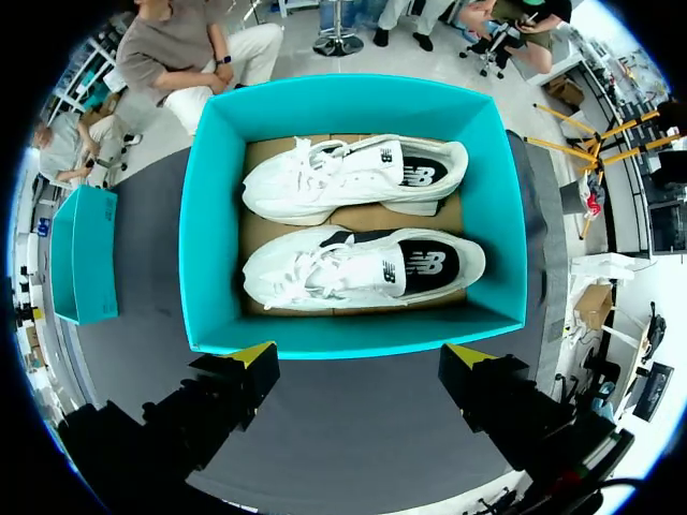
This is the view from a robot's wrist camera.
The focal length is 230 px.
What's the actual width across the shoe @ (325, 267)? Roughly is fine. Use a full sentence.
The shoe @ (325, 267) is approximately 83 mm in width.
Between the insole @ (433, 263) and the shoe @ (325, 267), which is nearer the lens? Use a full sentence.
Between the shoe @ (325, 267) and the insole @ (433, 263), the one closer to the camera is the shoe.
Give me the depth of the box @ (320, 104). Roughly is fine. Use a full sentence.
Seen from the camera, the box @ (320, 104) lies at a depth of 235 mm.
Find the distance between the shoe @ (325, 267) and the insole @ (433, 263). Roughly is fine. Tell me briefly.
Straight-line distance, the shoe @ (325, 267) to the insole @ (433, 263): 136 mm.
